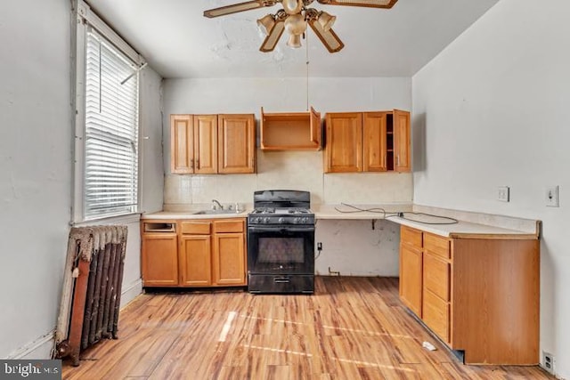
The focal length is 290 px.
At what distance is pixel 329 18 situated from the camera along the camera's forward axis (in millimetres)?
1772

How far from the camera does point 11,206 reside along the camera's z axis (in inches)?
66.5

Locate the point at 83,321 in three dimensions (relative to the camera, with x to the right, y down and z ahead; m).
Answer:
(-1.44, 0.94, 2.06)

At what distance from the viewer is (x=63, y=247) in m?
2.09

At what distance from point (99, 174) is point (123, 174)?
45 centimetres

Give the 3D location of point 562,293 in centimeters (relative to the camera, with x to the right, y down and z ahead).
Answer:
(172, 64, 179)

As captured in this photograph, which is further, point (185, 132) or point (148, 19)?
point (185, 132)

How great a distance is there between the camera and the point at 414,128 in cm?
378

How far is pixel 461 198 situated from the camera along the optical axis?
2.76 meters

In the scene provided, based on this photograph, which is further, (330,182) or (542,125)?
(330,182)

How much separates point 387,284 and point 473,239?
1.81 metres

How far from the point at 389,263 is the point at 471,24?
2.81 meters

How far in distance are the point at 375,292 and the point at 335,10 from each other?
2.90 metres

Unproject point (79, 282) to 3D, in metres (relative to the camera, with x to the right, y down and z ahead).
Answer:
(-1.43, 0.65, 2.02)

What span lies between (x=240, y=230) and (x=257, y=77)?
2045 mm

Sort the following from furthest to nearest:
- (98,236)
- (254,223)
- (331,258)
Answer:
(331,258) > (254,223) > (98,236)

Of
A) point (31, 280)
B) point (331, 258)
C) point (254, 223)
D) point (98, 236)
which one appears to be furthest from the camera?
point (331, 258)

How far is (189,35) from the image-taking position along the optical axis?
2748 mm

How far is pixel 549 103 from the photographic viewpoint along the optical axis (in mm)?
1881

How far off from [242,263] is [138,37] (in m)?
2.57

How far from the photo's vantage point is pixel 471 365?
1.98 m

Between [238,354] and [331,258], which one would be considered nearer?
[238,354]

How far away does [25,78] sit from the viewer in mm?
1788
